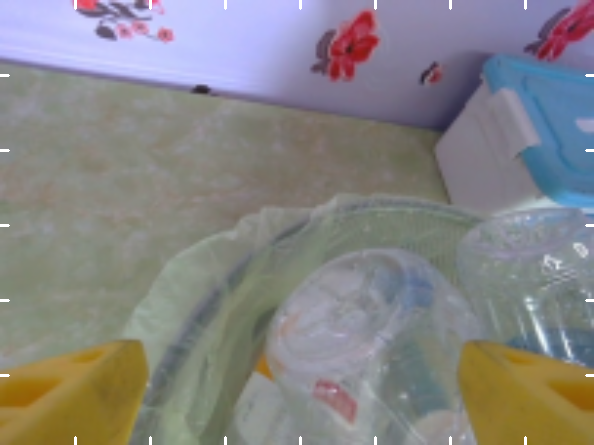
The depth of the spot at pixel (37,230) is 0.400 m.
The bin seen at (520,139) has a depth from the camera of 0.444 m.
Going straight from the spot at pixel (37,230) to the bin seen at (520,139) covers 0.574 m.
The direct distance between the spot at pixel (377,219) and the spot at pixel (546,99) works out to 0.457 m.
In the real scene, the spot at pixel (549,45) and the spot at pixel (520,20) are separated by 0.088 m, point to point.
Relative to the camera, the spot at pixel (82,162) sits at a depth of 0.451 m.
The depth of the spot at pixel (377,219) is 0.190 m.
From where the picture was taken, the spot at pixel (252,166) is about 0.523 m away.
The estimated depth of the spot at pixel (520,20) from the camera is 0.519 m.
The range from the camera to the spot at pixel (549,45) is 0.564 m.
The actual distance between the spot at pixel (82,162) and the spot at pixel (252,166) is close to 0.217 m.
